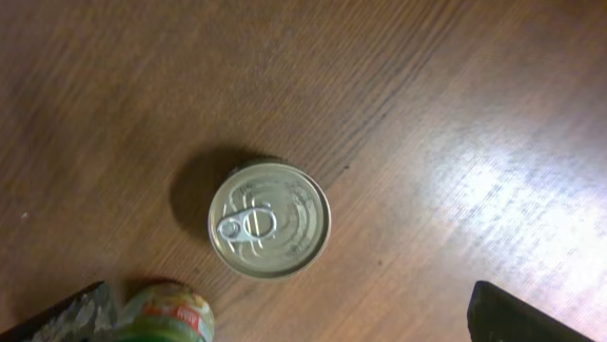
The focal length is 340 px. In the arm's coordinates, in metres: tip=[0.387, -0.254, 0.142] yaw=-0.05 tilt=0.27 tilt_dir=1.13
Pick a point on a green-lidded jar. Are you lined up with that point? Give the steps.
Green-lidded jar: at (164, 333)
Where the gripper would land: (274, 195)
Offset right in the image ~ -0.065 m
Offset up in the image ~ -0.076 m
Image right, in the arm's axes = (cos(yaw), sin(yaw)) = (cos(-0.05), sin(-0.05)) = (0.999, -0.050)
Image up, in the arm's axes = (-sin(yaw), cos(yaw)) = (0.050, 0.999)
Move = offset right * image right + offset up * image up = -0.065 * (0.999, -0.050) + (-0.076) * (0.050, 0.999) = (-0.069, -0.073) m
New position = tip + move = (0.387, -0.254) + (-0.069, -0.073) = (0.318, -0.327) m
Distance to move = sqrt((-0.069)**2 + (-0.073)**2) = 0.100 m
Lined up (within 0.02 m)? 0.100 >= 0.02, so no
